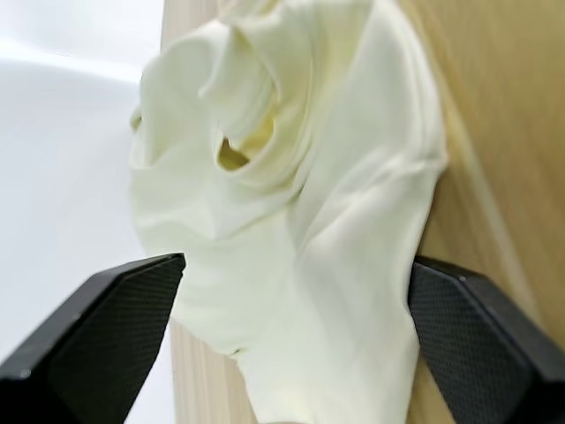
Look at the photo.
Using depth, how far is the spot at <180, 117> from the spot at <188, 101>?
~1.2 centimetres
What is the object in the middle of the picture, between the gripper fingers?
A crumpled piece of fabric
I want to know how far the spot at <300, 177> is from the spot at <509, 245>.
~7.3 centimetres
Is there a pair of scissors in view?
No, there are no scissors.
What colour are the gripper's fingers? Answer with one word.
Black
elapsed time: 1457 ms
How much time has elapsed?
The elapsed time is 1457 ms.
